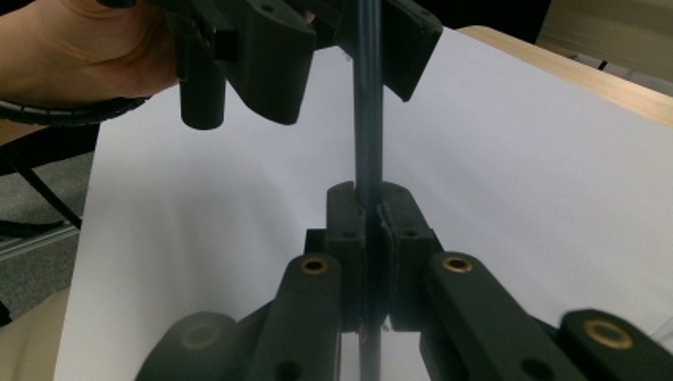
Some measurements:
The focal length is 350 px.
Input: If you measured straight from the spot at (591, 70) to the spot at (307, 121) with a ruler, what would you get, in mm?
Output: 377 mm
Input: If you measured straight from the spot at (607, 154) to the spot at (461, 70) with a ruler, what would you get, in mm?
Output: 194 mm
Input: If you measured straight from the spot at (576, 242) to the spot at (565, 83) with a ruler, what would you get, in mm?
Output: 239 mm
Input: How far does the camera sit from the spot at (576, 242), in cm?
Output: 22.9 cm
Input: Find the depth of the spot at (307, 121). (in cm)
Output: 36.5 cm
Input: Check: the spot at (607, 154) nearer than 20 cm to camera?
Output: no
